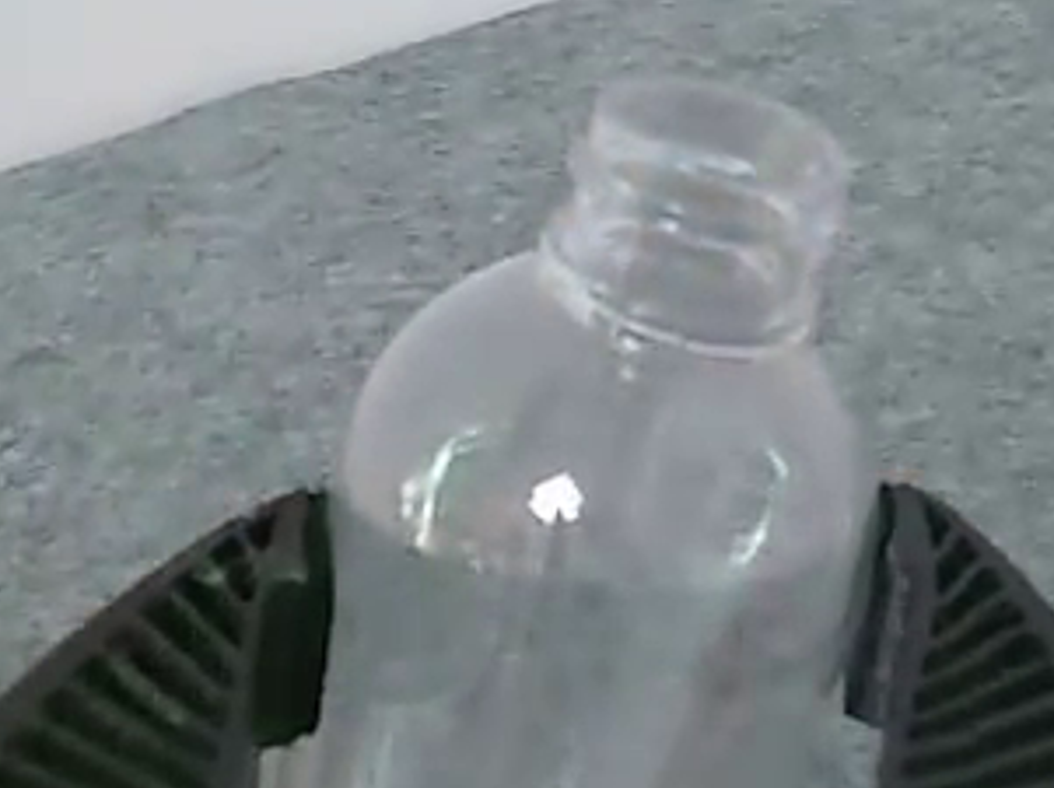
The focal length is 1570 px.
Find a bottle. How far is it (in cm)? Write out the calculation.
Pixel: (607, 499)
Opposite edges: (333, 530), (841, 650)
Size in pixels = √((841 − 333)² + (650 − 530)²) = 522 px
True size ≈ 4.3 cm
Depth = focal length × true size ÷ size in pixels = 1570 × 4.3 ÷ 522 = 12.9 cm
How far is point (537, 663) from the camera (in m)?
0.13
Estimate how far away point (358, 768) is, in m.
0.13
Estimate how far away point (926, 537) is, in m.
0.13
